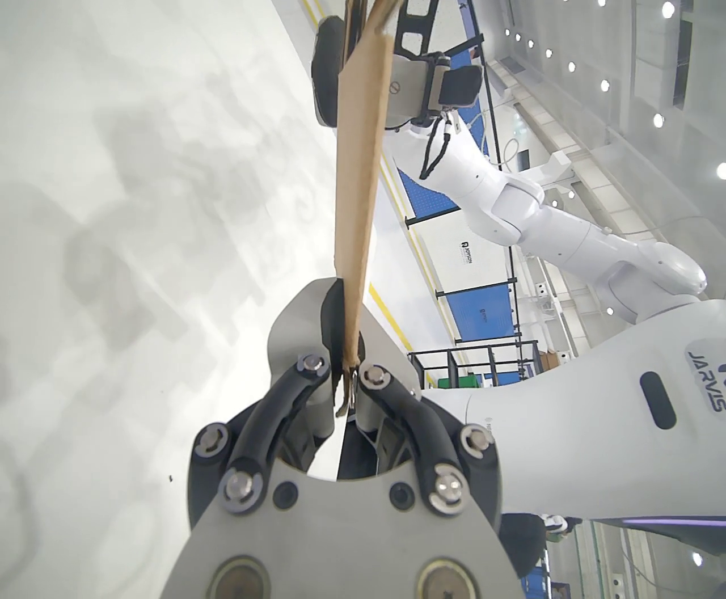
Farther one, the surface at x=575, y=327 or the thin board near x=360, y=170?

surface at x=575, y=327

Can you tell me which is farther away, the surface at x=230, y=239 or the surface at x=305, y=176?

surface at x=305, y=176

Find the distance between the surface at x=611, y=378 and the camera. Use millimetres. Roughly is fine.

341

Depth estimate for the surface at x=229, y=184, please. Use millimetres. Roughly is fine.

290

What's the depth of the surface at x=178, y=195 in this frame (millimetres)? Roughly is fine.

235

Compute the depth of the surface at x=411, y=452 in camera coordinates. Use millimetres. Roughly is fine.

69

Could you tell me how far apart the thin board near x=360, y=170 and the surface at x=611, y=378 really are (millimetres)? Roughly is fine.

456

